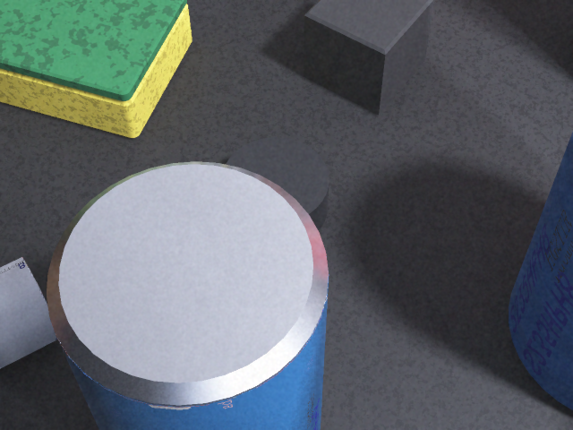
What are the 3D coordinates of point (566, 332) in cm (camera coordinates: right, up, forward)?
(9.0, -3.8, 30.3)

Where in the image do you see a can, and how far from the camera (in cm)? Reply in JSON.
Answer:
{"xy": [193, 303], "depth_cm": 23.8}

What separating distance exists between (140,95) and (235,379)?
0.198 metres

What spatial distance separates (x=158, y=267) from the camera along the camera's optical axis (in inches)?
9.61

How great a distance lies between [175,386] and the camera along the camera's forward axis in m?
0.226

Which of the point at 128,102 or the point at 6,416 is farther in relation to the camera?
the point at 128,102

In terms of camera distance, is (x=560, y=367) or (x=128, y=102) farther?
(x=128, y=102)

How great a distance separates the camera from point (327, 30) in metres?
0.394

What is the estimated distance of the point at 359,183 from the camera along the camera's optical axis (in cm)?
39.5

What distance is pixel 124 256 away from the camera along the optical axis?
24.6cm

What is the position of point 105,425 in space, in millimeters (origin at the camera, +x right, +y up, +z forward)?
(-51, -59, 264)

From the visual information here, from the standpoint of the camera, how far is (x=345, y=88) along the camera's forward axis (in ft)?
1.361

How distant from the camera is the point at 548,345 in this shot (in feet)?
1.040

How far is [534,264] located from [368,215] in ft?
0.292

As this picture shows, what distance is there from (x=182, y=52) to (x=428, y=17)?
112 millimetres

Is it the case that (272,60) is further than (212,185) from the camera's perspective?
Yes

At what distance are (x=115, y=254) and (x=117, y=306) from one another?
0.051 ft

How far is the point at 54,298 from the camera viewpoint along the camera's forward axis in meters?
0.241
